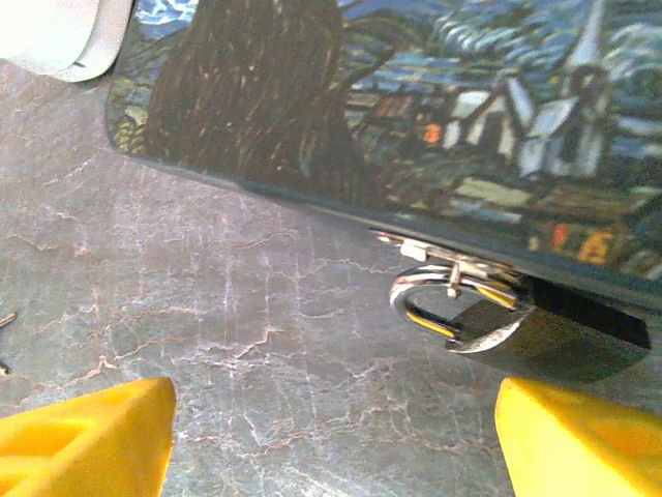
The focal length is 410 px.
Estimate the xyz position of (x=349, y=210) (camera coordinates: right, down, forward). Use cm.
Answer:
(0.2, -0.5, 6.0)

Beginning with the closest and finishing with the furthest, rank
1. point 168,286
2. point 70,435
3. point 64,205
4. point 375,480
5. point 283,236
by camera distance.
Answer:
point 70,435 < point 375,480 < point 283,236 < point 168,286 < point 64,205

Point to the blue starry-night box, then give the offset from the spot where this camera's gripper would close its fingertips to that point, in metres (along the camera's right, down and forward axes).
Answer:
[414,115], offset (0.011, -0.053, -0.037)

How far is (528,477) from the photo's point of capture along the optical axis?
3.14 inches

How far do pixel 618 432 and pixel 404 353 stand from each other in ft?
0.21

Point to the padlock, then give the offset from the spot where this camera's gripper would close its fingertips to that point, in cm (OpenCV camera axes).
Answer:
(544,332), offset (4.3, -1.7, -1.0)

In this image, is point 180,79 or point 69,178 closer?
point 180,79

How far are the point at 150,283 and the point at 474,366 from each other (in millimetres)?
150

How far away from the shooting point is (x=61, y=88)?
271 millimetres

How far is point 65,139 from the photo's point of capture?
0.842 ft

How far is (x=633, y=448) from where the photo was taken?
7.0 cm

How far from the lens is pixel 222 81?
0.252ft

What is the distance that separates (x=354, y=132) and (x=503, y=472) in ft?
0.33

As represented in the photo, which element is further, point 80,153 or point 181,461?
point 80,153

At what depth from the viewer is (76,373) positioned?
0.691ft

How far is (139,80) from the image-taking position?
0.09 metres

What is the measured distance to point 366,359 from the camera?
133 mm

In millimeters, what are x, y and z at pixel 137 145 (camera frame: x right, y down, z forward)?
(-43, -22, 88)

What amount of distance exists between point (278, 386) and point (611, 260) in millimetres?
126
